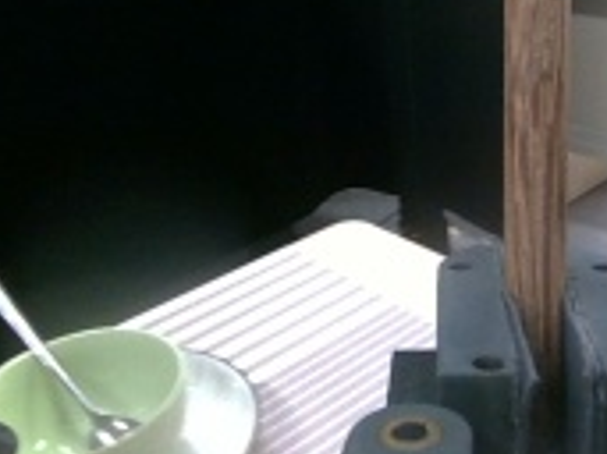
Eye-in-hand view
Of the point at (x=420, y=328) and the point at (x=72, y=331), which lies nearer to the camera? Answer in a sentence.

From the camera's viewpoint, the closer of the point at (x=420, y=328) and the point at (x=72, y=331) is the point at (x=420, y=328).

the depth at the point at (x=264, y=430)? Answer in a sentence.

Looking through the camera, the point at (x=264, y=430) is about 0.52 m away.

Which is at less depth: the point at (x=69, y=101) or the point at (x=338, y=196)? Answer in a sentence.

Of the point at (x=69, y=101) and the point at (x=338, y=196), the lower depth value goes to the point at (x=69, y=101).

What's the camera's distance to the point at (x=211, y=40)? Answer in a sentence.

The camera is separated from the point at (x=211, y=40) by 1.65 m.

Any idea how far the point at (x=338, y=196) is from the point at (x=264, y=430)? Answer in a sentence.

The point at (x=264, y=430) lies at a distance from the point at (x=338, y=196) of about 1.54 m.

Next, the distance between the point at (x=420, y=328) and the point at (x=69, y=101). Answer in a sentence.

Between the point at (x=420, y=328) and the point at (x=69, y=101), the distance is 1.07 m.

